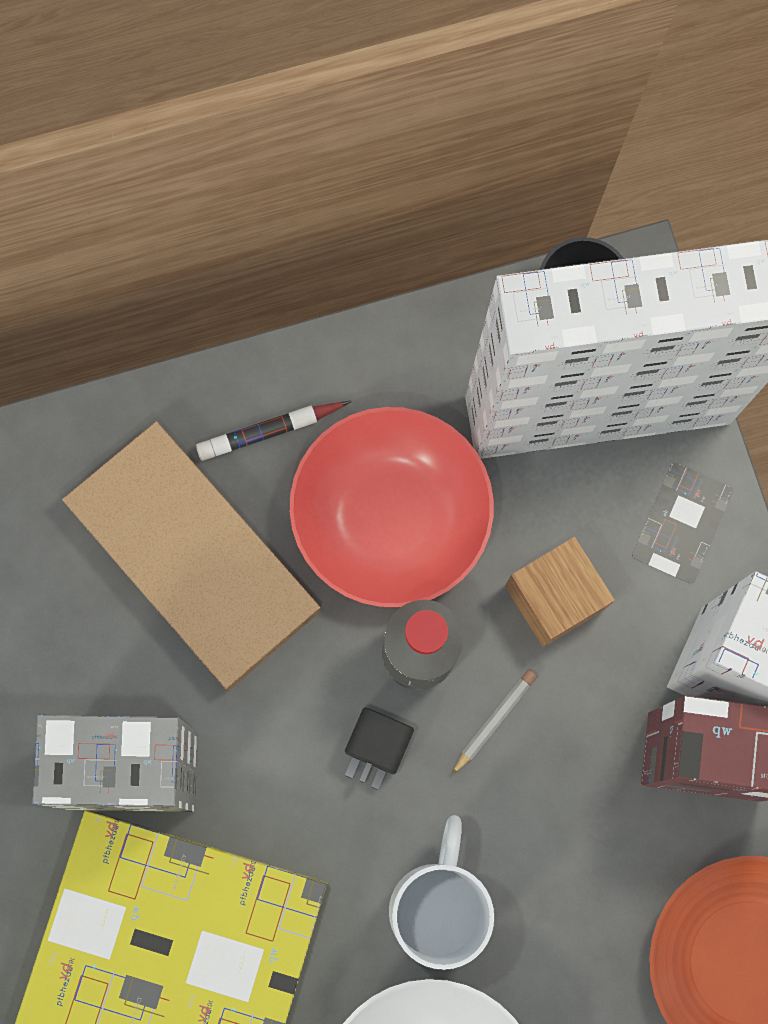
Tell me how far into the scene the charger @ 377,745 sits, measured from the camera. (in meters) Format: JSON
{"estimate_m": 1.32}

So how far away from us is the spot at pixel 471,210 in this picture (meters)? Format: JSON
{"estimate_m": 1.61}

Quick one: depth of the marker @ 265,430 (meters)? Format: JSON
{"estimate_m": 1.39}

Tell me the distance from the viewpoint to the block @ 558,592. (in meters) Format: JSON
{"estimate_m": 1.33}

